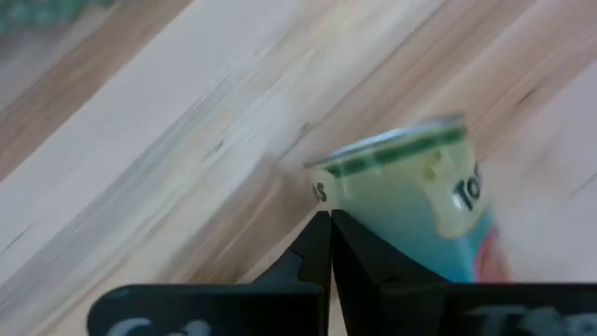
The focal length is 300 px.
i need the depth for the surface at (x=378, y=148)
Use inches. 3.9 inches
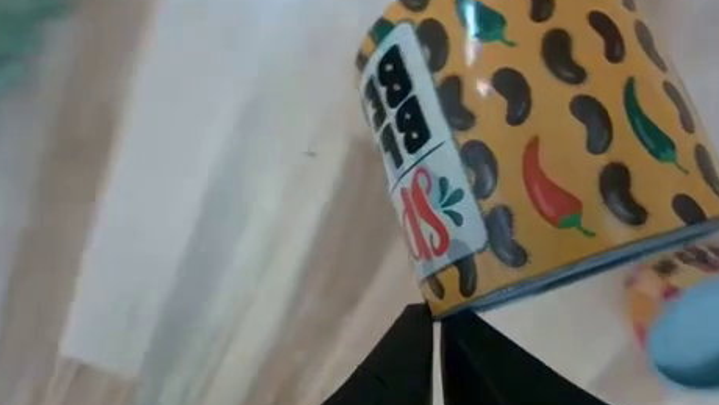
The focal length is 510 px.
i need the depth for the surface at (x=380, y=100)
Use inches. 4.0 inches
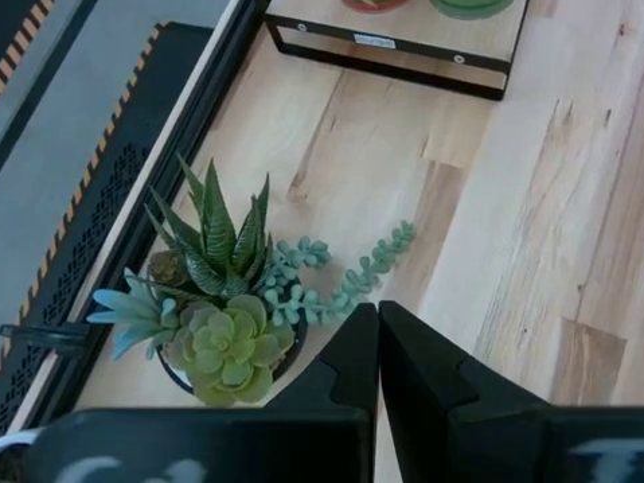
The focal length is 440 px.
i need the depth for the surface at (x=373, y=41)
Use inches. 13.1 inches
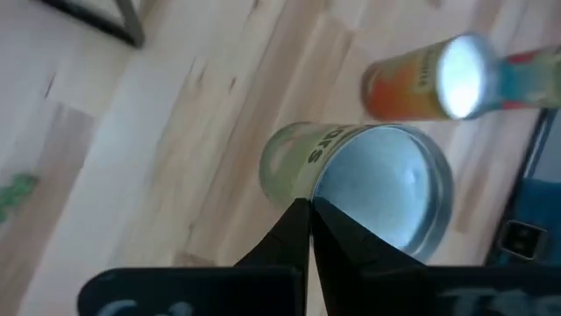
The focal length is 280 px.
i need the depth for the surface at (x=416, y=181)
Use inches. 5.3 inches
